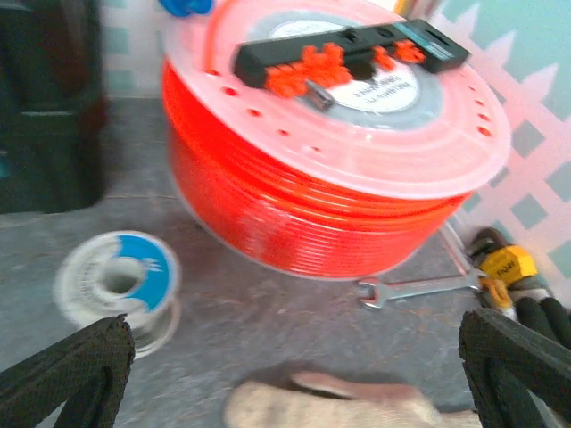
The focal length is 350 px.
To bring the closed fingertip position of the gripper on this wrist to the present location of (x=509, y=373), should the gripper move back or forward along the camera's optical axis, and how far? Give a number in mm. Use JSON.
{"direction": "back", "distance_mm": 18}

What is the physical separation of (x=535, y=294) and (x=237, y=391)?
1.037ft

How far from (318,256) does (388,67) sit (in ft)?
0.59

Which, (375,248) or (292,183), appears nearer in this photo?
(292,183)

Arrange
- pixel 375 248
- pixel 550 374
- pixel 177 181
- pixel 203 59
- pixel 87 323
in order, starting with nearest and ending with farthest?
pixel 550 374
pixel 87 323
pixel 203 59
pixel 375 248
pixel 177 181

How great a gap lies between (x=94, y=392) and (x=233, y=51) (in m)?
0.24

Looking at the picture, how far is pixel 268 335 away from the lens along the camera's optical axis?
0.27m

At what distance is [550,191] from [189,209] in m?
0.36

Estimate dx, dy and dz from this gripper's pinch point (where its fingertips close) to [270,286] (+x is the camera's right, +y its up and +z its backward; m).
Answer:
(-0.008, -0.026, -0.201)

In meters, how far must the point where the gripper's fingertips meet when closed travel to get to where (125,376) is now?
0.04

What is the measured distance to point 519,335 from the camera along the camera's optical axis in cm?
7.4

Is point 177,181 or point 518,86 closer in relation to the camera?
point 177,181

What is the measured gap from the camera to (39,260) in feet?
0.86

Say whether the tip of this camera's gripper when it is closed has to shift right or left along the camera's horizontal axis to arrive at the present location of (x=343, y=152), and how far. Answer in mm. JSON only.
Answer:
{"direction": "right", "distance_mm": 41}

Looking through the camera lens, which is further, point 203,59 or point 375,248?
point 375,248

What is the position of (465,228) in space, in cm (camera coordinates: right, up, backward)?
(24.4, -1.6, -45.5)

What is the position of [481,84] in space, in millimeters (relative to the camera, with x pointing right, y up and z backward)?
(207, 134, -352)

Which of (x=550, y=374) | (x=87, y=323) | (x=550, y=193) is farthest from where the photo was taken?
(x=550, y=193)

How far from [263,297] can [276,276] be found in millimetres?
22

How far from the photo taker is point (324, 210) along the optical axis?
239 millimetres

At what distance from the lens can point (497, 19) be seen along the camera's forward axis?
0.38m

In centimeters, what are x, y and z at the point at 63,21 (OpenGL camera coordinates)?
(-11.2, 10.2, -18.3)

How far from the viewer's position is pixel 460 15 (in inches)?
16.26

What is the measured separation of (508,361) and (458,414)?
23.1 cm

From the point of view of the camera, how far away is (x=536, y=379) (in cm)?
6.8

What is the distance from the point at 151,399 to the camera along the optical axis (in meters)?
0.23

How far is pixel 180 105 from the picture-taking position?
0.846 feet
